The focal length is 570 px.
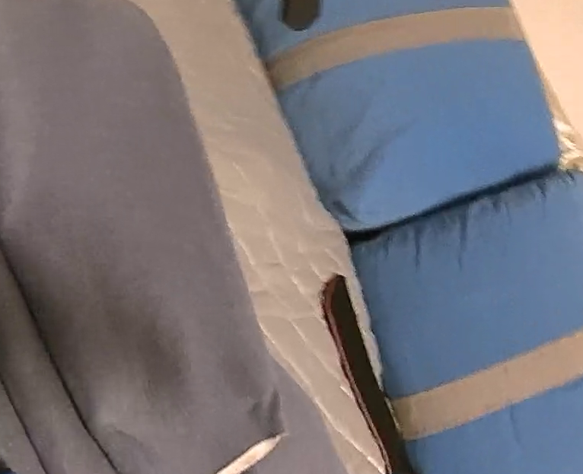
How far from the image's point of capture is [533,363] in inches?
21.09

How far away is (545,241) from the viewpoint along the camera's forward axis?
568 millimetres

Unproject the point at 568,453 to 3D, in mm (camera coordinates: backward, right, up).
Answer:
(-511, 300, -208)

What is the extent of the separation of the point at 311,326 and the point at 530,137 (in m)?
0.382

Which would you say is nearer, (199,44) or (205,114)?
(205,114)

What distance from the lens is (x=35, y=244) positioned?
157 millimetres

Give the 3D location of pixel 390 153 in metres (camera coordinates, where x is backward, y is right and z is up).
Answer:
(-0.588, 0.104, 0.090)

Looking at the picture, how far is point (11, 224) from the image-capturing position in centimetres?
15.2

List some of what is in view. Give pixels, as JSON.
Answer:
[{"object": "grey-blue garment", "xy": [55, 206]}]

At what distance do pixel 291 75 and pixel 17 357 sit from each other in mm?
531

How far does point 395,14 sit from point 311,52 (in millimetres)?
108

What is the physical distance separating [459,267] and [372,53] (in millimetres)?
247

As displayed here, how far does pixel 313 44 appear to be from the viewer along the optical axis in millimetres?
613

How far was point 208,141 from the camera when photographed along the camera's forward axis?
14.81 inches

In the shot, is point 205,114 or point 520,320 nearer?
point 205,114

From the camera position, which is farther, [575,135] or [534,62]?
[575,135]

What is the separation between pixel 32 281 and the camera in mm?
153

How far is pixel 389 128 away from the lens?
0.591 meters
